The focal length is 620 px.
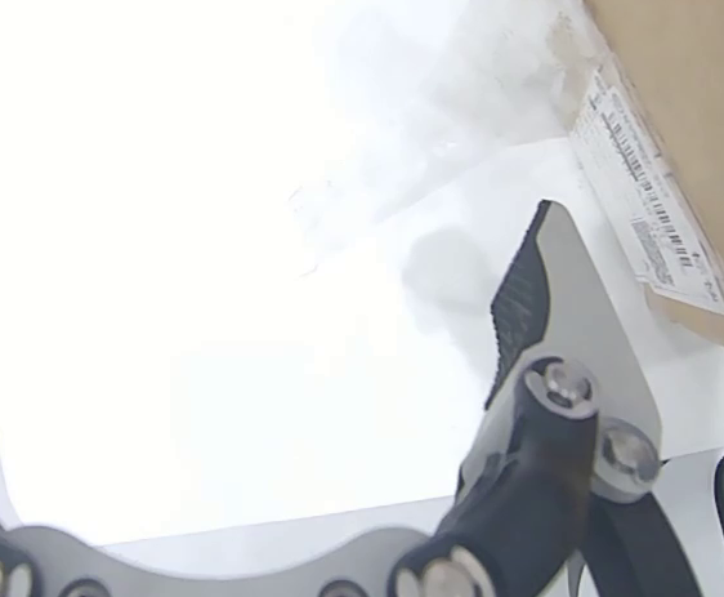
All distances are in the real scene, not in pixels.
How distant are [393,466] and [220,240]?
0.535 feet

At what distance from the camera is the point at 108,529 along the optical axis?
1.369 feet

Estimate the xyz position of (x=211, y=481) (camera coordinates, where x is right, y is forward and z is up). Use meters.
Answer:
(-0.094, 0.400, -0.115)

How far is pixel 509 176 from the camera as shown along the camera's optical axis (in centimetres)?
34.7

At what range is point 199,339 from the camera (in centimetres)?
39.3

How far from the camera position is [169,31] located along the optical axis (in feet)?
1.228

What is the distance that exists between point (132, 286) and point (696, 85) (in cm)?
34.0

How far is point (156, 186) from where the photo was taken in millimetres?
388

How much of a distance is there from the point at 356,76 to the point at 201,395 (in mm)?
220

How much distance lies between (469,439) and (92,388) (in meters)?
0.241

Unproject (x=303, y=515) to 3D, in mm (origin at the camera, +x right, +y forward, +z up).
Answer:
(-36, 391, -126)

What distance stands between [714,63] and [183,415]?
1.137 feet

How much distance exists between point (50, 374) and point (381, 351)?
0.233m

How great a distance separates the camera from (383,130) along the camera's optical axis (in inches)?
14.04

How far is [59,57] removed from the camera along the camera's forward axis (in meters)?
0.391

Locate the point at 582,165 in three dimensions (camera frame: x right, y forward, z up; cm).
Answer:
(10.9, 32.8, 6.7)

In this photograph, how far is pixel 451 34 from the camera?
1.127 ft

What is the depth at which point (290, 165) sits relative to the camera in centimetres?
37.0

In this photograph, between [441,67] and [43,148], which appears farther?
[43,148]
